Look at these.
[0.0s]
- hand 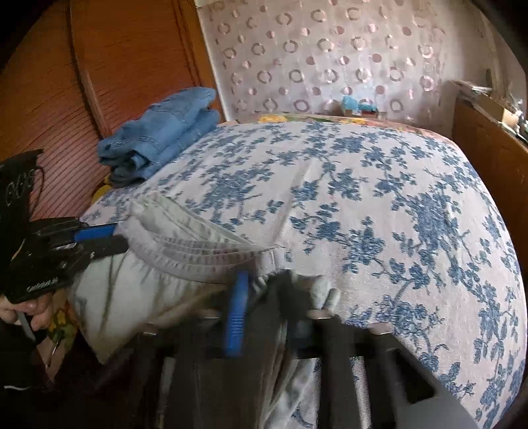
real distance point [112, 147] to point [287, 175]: 32 cm.
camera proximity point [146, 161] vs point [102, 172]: Point [146, 161].
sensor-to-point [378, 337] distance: 7 cm.
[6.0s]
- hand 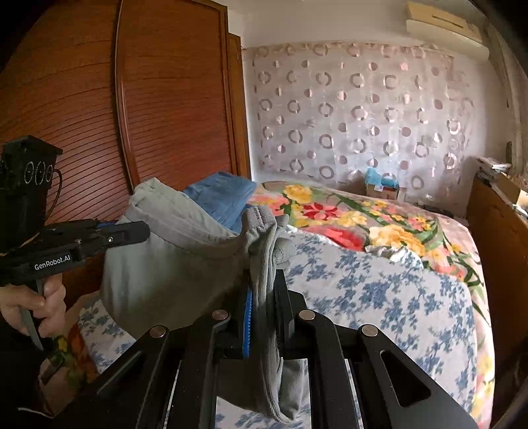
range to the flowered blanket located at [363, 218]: 99 cm.
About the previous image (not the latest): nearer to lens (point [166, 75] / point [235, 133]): Point [235, 133].
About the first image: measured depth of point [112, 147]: 29 cm.
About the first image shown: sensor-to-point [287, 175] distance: 23 cm.
